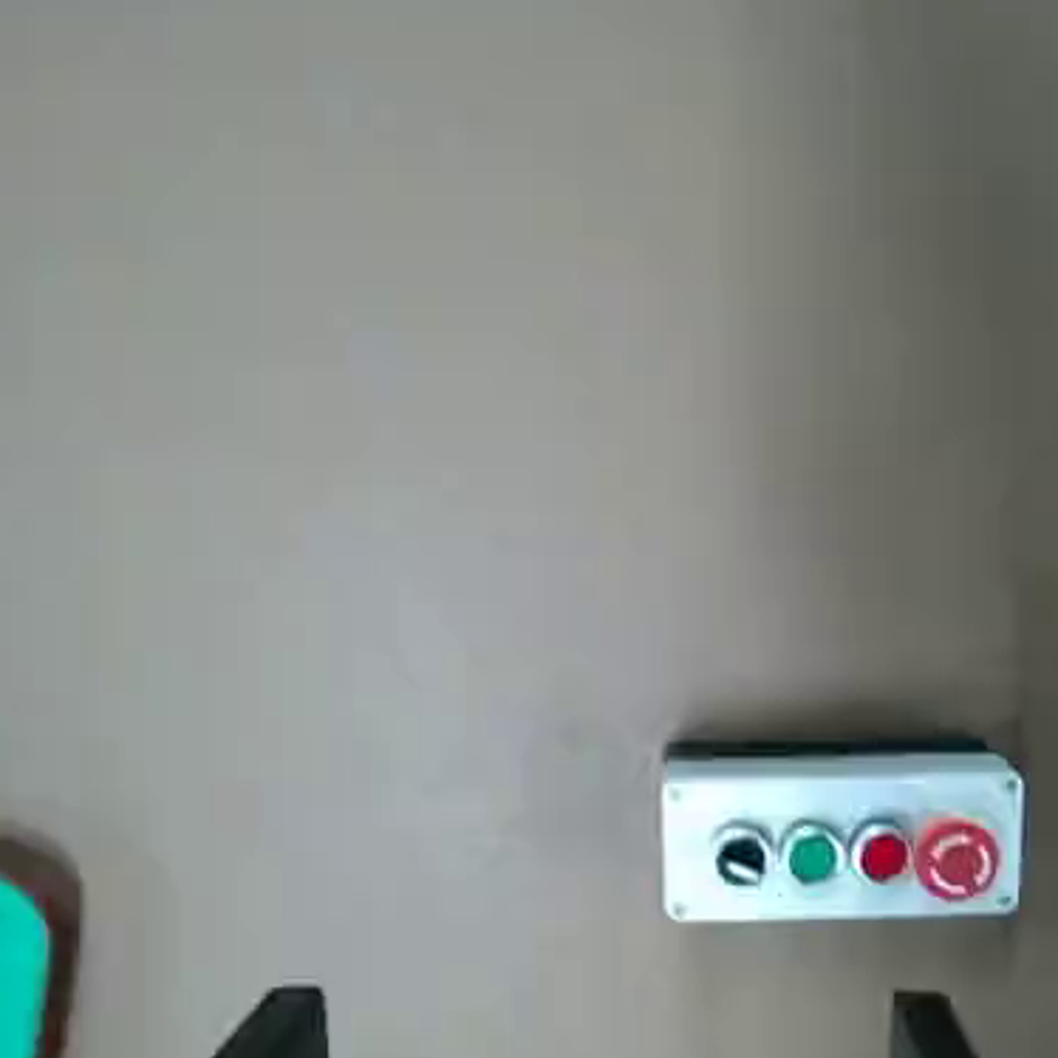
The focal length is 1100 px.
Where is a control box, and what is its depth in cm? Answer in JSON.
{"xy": [770, 833], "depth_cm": 51.9}
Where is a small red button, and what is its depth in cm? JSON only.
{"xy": [960, 852], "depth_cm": 50.5}
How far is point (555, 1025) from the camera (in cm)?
61.0
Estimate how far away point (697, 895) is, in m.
0.524
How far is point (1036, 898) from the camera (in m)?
0.596
